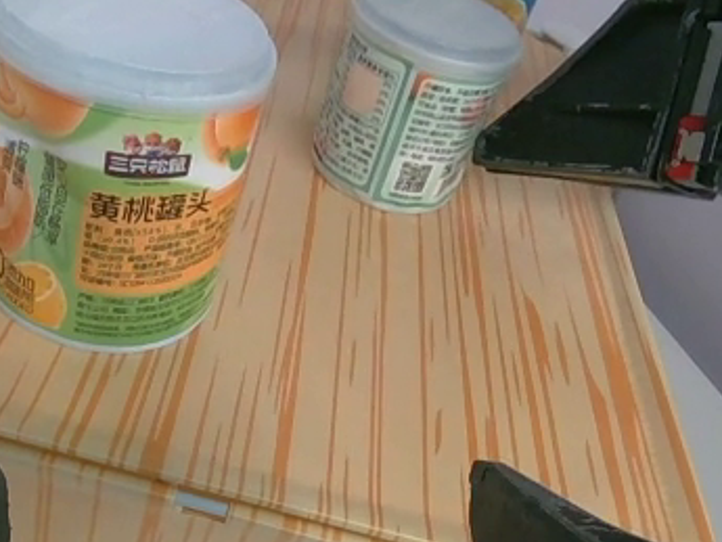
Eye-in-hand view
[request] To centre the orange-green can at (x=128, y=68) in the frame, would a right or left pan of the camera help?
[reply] left
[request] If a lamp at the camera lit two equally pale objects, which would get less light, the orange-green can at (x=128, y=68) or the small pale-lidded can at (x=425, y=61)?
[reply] the small pale-lidded can
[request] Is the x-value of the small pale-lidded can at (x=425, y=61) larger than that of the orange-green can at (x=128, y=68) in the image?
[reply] yes
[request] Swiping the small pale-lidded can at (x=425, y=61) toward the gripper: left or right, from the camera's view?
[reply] left
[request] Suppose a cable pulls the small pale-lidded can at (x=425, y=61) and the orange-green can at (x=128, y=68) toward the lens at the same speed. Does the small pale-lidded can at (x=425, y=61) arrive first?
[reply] no
